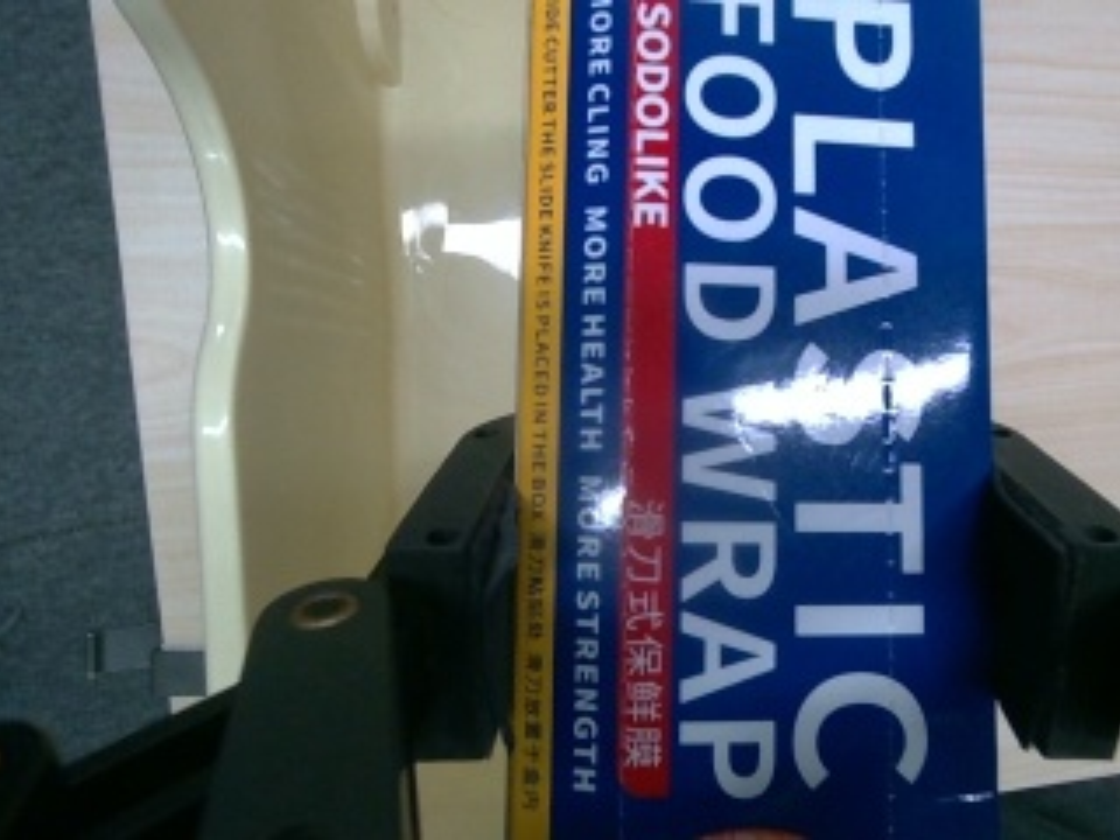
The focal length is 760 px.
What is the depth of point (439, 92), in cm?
33.0
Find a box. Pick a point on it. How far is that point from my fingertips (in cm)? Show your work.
Where the fingertips would meet: pixel (723, 470), depth ~ 11.4 cm
Box: pixel (754, 701), depth ~ 8.2 cm
Ahead = object depth - fingertip depth = 8.2 - 11.4 = -3.2 cm
Right of the fingertips ~ 0.1 cm
Down from the fingertips ~ 2.3 cm
Total distance = sqrt(ahead**2 + right**2 + down**2) = sqrt((-3.2)**2 + 0.1**2 + 2.3**2) = 3.9 cm
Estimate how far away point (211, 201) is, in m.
0.189
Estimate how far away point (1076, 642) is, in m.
0.074
